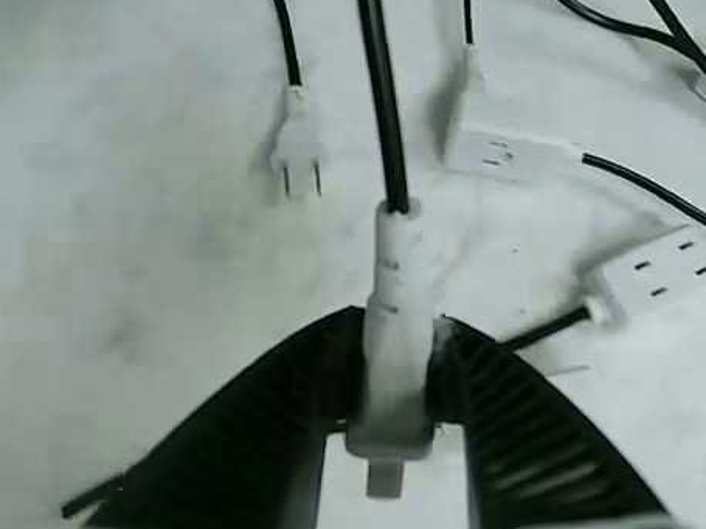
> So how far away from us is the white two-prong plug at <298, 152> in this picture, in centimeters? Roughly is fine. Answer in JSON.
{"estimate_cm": 29}
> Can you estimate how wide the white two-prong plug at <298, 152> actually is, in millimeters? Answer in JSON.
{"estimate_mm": 19}
